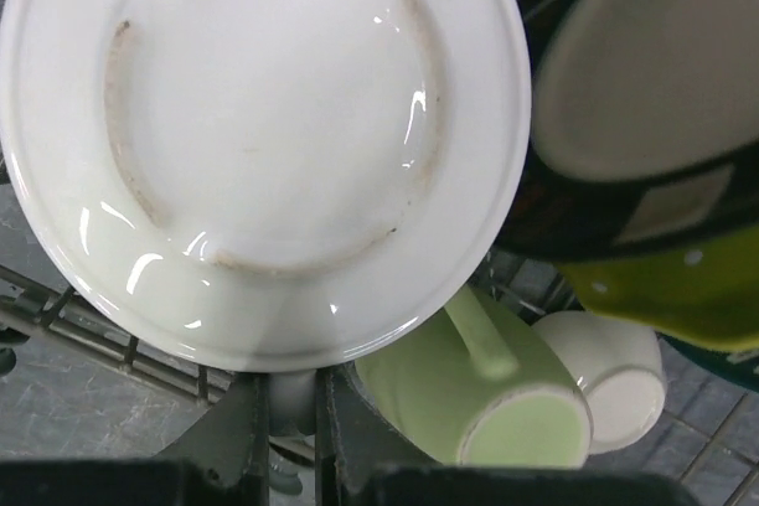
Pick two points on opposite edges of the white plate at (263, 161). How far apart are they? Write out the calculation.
True size ≈ 9.7 cm
Edges: (13, 185), (516, 185)
Apparent size = 516 - 13 = 503 px
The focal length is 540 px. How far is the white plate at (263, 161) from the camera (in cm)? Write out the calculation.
Distance = focal length × true size / apparent size = 540 × 9.7 / 503 = 10.4 cm
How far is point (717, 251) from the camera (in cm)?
19.6
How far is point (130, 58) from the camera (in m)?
0.097
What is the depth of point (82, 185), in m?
0.101
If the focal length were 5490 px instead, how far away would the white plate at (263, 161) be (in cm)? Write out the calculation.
Distance = focal length × true size / apparent size = 5490 × 9.7 / 503 = 105.9 cm
